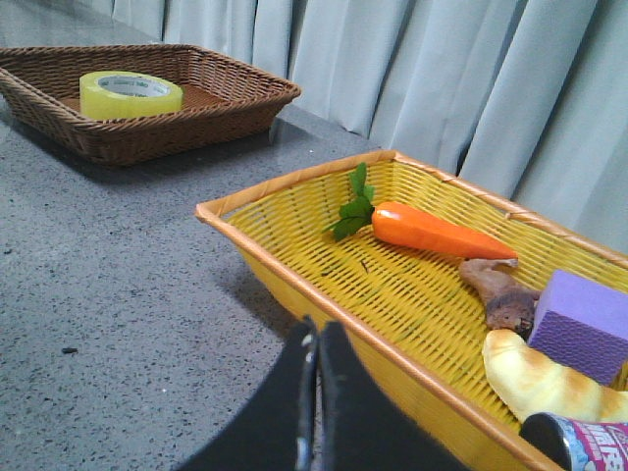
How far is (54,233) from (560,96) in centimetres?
57.8

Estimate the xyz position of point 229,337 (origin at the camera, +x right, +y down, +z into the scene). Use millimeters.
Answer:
(-63, 79, 341)

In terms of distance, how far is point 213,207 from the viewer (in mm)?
365

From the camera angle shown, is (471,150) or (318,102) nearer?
(471,150)

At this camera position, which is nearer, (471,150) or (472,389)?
(472,389)

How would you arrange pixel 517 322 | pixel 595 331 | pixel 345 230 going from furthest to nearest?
pixel 345 230
pixel 517 322
pixel 595 331

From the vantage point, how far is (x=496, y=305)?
388mm

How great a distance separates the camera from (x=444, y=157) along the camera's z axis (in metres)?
0.678

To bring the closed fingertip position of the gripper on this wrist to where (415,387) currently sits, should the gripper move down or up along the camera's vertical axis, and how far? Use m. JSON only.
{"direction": "down", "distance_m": 0.056}

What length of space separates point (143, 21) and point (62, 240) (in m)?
0.806

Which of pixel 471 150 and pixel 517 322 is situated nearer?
pixel 517 322

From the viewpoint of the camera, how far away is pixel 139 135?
19.06 inches

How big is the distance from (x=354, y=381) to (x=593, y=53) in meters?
0.620

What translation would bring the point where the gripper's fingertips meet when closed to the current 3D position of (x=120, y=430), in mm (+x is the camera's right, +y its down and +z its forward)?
(-109, 80, 148)

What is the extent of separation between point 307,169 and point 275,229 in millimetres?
71

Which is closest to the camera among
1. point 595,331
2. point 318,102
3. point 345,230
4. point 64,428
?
point 64,428

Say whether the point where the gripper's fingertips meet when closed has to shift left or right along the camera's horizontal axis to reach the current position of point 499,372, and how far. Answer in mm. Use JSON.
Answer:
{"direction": "right", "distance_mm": 123}

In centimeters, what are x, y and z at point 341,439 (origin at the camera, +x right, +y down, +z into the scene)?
(0.3, 3.0, 6.9)

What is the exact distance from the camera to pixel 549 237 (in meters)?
0.454

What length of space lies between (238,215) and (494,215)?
0.260 meters

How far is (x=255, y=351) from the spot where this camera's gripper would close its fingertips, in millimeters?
228

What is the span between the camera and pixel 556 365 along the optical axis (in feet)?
1.047

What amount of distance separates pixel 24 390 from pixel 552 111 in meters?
0.617

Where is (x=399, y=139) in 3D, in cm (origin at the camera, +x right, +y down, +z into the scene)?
(12.3, -12.8, 71.9)

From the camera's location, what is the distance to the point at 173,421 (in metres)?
0.276

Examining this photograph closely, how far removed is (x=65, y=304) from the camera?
0.334 meters

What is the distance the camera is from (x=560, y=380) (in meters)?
0.308
